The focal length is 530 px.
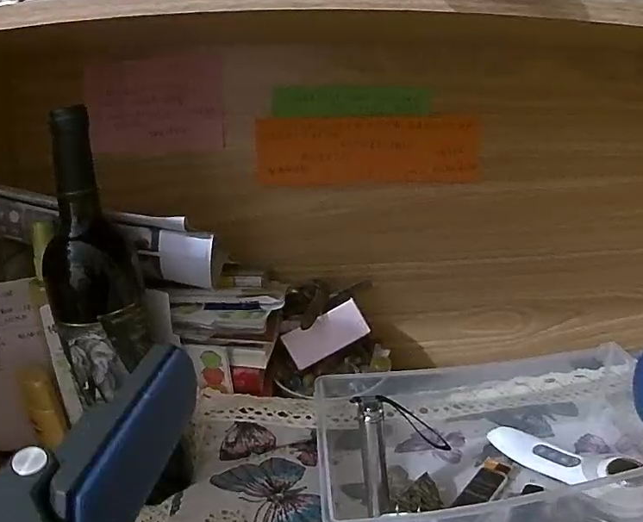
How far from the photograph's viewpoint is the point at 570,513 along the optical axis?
0.877ft

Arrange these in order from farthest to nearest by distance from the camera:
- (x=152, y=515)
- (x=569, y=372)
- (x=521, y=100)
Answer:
(x=521, y=100) → (x=569, y=372) → (x=152, y=515)

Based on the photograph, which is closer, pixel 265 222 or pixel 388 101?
pixel 388 101

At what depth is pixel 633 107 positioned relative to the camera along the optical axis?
1.497 ft

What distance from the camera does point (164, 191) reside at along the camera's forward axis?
0.493 metres

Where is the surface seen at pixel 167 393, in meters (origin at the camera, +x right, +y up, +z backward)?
(-0.032, -0.027, -0.103)

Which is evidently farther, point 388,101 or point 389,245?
point 389,245

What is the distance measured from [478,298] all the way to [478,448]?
0.554ft

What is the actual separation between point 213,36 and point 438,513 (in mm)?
356

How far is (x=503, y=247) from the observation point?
0.509 meters

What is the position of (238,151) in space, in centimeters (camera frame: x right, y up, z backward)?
(-7.9, 10.0, -48.1)

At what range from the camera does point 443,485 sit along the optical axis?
0.374 meters

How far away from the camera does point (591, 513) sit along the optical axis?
10.61 inches

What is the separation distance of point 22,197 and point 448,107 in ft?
1.237

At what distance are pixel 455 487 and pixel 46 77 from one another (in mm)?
516

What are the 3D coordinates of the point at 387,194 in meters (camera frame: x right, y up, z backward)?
(0.062, 0.063, -0.493)

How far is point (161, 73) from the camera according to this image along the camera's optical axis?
45.7 cm

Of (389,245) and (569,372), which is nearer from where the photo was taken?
(569,372)

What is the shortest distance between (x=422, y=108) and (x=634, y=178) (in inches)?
9.57

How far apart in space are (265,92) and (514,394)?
36.5cm

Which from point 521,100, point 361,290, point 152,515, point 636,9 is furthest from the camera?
point 361,290

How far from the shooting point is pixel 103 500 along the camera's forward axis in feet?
0.249

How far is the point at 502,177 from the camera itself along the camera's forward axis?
0.486 meters
